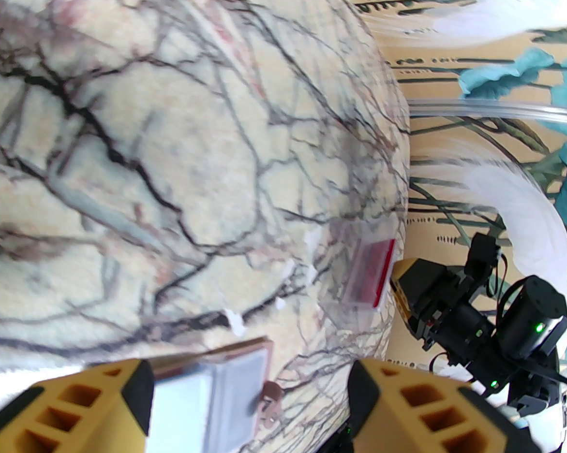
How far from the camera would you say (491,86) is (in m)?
0.603

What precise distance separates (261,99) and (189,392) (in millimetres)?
204

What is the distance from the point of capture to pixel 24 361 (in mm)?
95

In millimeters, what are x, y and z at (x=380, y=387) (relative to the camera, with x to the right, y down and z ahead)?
(26, 41, 72)

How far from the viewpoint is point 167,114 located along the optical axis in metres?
0.156

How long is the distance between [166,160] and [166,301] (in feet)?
0.252

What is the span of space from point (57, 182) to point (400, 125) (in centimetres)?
68.8

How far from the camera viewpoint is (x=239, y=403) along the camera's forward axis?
213 millimetres

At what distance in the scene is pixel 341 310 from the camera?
398mm

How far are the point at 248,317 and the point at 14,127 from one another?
0.197m

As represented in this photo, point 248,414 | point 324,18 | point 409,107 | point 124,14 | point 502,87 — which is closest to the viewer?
point 124,14

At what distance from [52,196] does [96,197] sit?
0.90 inches

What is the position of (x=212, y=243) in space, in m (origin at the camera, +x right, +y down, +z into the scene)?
(-0.043, 0.011, 0.195)

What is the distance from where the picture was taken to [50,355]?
10.7 cm

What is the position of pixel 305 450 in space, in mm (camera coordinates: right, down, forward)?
(40, 323, 377)

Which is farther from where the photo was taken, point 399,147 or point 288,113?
point 399,147

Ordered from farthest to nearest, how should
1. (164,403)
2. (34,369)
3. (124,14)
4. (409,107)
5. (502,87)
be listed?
1. (409,107)
2. (502,87)
3. (164,403)
4. (124,14)
5. (34,369)

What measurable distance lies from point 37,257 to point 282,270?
0.194 meters

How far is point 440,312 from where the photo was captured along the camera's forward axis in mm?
285

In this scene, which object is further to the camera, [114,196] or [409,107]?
[409,107]

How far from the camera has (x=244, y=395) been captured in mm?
219

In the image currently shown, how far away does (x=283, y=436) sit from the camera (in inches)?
12.24

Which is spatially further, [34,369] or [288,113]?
[288,113]
